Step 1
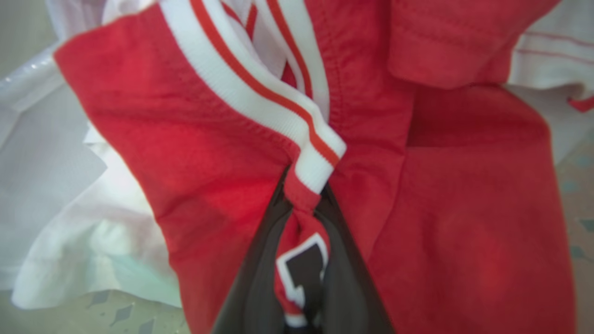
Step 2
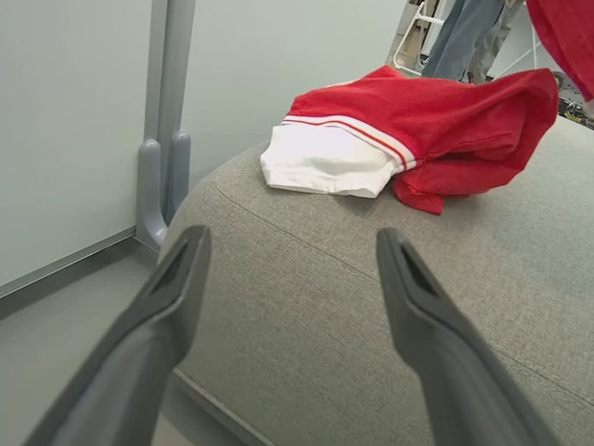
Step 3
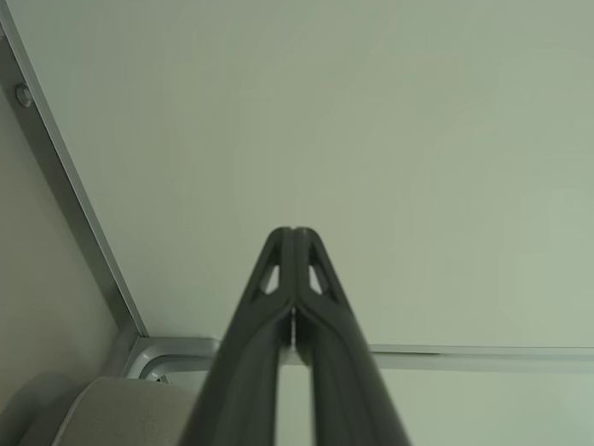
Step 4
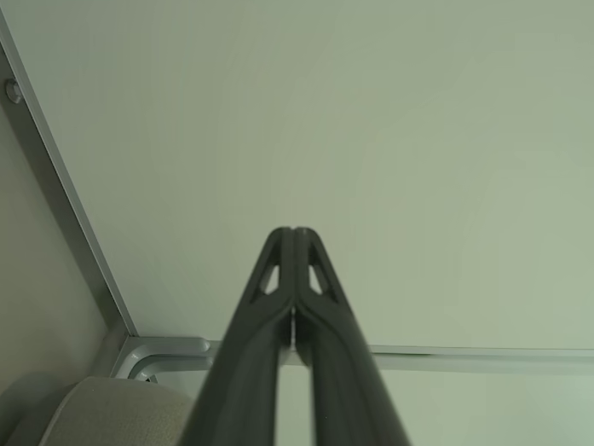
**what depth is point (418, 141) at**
Approximately 590 millimetres.

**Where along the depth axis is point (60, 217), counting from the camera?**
Approximately 752 millimetres.

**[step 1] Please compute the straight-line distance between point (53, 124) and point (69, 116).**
Approximately 20 millimetres.

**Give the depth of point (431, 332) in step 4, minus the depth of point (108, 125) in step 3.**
214 millimetres.

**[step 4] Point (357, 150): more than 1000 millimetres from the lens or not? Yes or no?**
No.

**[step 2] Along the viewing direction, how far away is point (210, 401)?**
Approximately 452 millimetres.

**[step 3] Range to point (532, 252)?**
Approximately 686 millimetres.

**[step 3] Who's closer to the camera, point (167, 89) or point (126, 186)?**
Point (167, 89).

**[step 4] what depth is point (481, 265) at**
Approximately 715 millimetres.

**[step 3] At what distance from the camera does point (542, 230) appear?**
Approximately 656 millimetres.

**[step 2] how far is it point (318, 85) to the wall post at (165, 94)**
Approximately 522 millimetres.

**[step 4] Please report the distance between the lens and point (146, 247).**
Approximately 740 millimetres.

